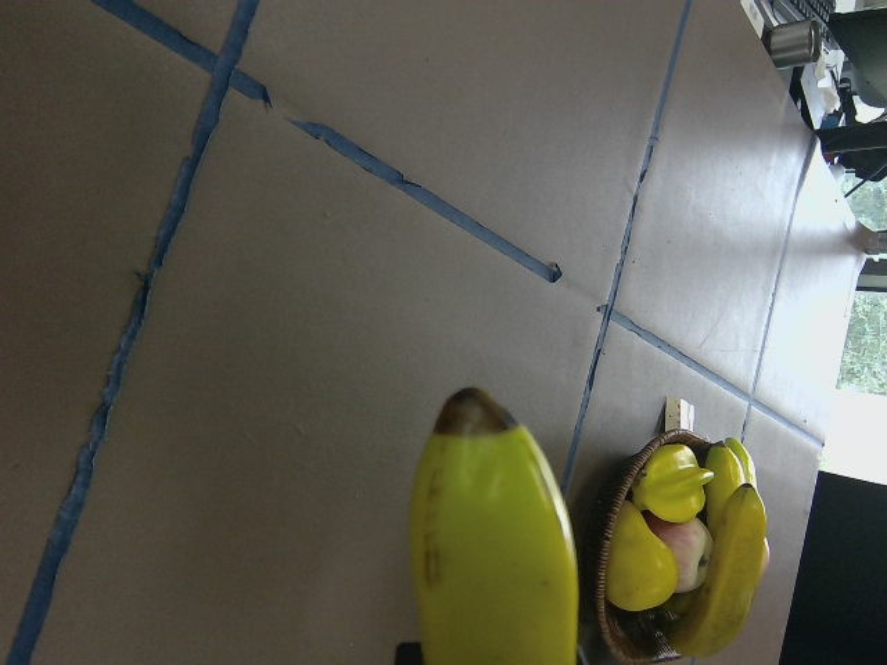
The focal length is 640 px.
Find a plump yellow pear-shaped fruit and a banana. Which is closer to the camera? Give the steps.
Plump yellow pear-shaped fruit: at (642, 567), depth ≈ 55.1 cm
Banana: at (491, 536), depth ≈ 12.7 cm
Depths: 12.7 < 55.1
Answer: banana
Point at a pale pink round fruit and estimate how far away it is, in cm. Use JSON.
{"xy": [688, 539], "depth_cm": 60.2}
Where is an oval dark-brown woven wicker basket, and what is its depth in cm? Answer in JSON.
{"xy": [632, 636], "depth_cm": 61.7}
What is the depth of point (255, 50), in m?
0.330
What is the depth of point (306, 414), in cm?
37.6
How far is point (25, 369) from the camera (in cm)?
27.3
